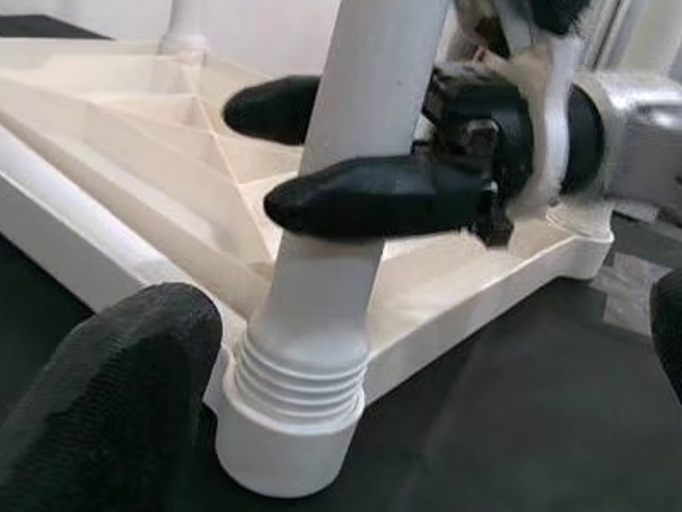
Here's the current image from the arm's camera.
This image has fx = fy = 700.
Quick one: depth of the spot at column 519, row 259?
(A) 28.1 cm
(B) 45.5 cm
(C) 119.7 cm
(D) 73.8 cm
(B)
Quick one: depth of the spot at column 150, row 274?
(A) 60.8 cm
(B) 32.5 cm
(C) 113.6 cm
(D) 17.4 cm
(B)
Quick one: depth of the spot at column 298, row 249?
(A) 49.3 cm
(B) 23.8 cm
(B)
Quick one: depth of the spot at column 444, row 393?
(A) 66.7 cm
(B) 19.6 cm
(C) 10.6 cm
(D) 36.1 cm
(D)
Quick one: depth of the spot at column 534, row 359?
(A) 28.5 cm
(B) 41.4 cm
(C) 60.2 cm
(B)
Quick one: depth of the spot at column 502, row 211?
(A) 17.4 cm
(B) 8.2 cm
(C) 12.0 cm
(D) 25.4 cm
(D)
